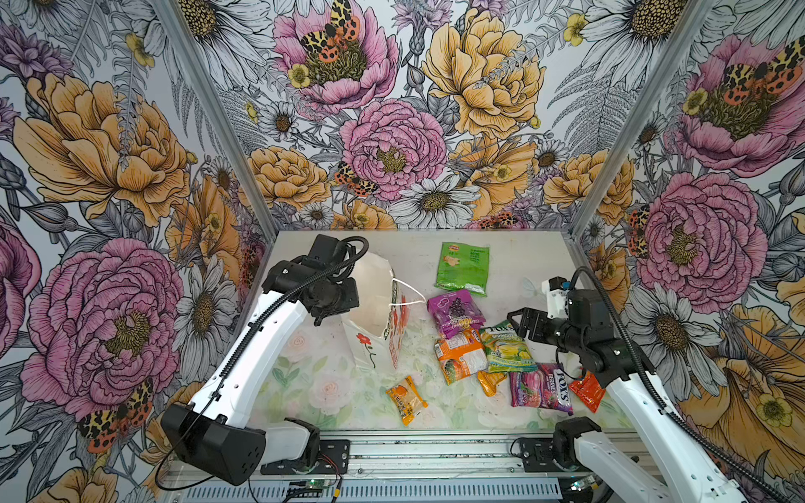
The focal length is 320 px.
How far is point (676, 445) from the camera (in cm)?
43.4
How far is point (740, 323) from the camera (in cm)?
66.2
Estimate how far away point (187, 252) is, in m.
0.80
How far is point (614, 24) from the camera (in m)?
0.77
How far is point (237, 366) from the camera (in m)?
0.42
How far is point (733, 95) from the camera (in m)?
0.67
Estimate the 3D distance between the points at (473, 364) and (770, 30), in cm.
92.3
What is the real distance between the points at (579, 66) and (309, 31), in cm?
69.3
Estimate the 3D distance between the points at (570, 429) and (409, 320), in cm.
49.4
